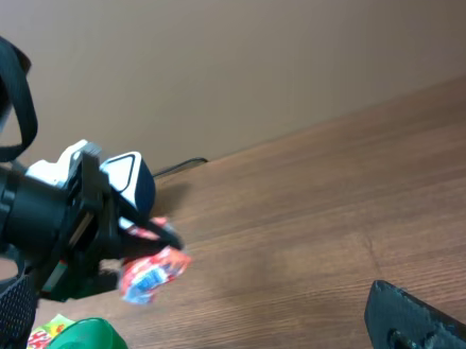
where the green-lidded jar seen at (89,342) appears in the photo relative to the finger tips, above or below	Below.
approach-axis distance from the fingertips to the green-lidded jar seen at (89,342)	0.096 meters.
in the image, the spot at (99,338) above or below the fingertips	Below.
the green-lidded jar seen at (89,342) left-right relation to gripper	Left.
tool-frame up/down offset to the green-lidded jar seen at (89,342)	0.139 meters down.
